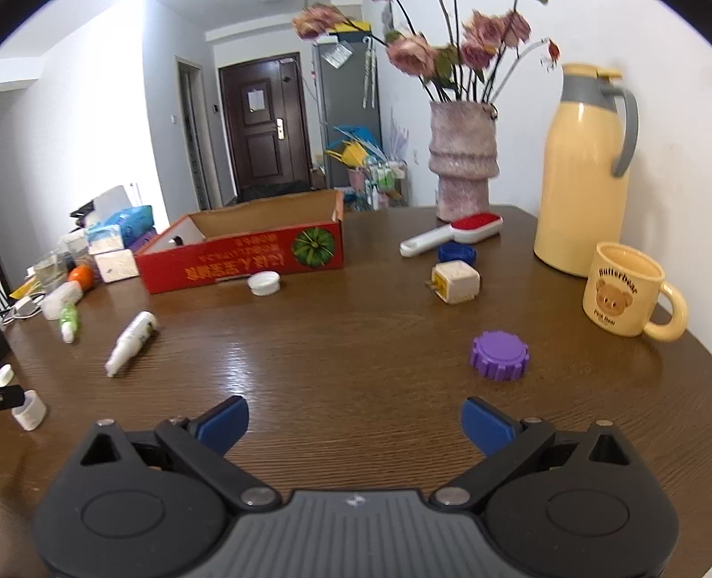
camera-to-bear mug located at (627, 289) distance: 25.9 centimetres.
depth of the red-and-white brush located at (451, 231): 50.3 centimetres.
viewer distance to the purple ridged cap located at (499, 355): 26.2 centimetres.
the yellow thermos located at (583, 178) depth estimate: 33.1 centimetres.
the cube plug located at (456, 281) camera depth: 35.0 centimetres.
